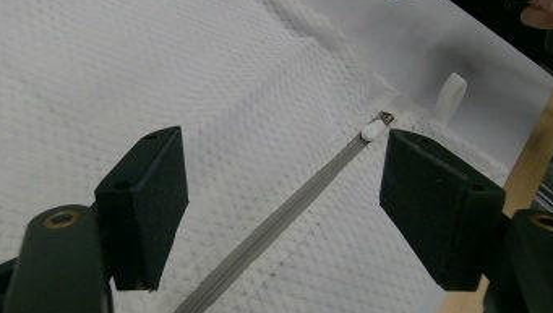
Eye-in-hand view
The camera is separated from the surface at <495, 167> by 260 mm.
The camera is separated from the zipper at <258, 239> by 184 mm.
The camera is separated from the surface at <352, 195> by 215 mm.
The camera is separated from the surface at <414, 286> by 198 mm.
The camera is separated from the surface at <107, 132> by 188 mm.
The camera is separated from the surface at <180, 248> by 170 mm.
